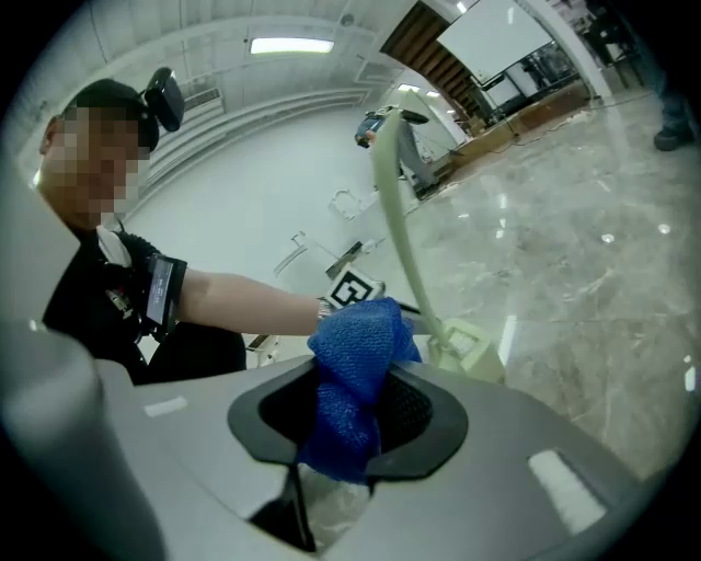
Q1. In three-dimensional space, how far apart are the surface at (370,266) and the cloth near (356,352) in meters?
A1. My estimate is 1.21 m.

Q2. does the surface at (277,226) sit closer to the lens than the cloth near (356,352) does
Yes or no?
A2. no

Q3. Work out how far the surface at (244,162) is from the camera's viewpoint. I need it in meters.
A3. I'd say 1.84 m.

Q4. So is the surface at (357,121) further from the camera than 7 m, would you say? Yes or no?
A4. no

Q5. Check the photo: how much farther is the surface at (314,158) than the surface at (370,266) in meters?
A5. Depth difference is 1.00 m.

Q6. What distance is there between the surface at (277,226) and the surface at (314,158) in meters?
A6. 1.29 m or so.

